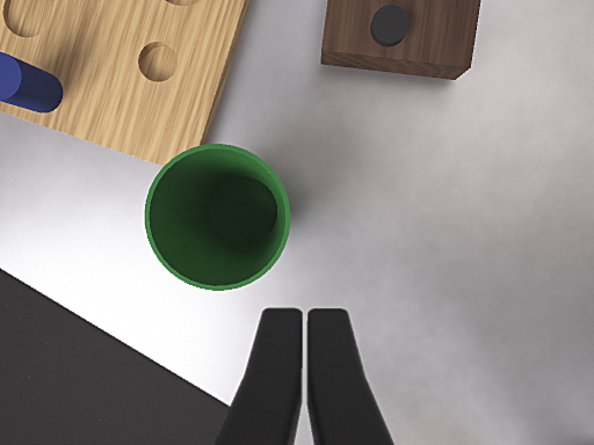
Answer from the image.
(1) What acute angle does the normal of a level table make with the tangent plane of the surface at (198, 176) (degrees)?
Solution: 7
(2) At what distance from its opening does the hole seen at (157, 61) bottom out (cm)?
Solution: 1.2
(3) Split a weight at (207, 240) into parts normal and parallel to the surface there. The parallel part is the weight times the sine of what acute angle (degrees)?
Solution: 83
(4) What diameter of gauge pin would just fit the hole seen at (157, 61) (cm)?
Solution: 3.2
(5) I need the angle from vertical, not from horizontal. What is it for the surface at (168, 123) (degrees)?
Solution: 90
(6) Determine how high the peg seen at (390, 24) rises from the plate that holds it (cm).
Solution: 0.9
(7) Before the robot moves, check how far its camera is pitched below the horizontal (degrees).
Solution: 86
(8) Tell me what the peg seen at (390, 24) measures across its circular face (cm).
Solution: 2.7
